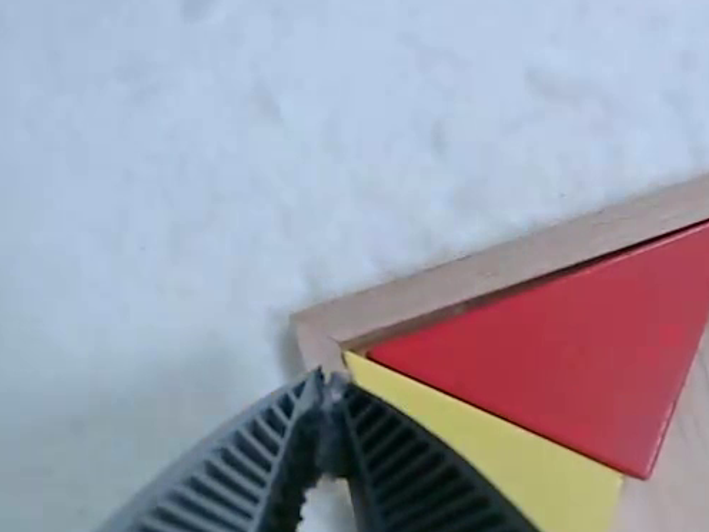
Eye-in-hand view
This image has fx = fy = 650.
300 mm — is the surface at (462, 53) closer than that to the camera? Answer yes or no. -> Yes.
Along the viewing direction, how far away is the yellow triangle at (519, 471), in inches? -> 5.3
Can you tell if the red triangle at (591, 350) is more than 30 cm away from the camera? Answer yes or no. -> No.
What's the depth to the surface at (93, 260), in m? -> 0.148
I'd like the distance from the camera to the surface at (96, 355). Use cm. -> 14.6
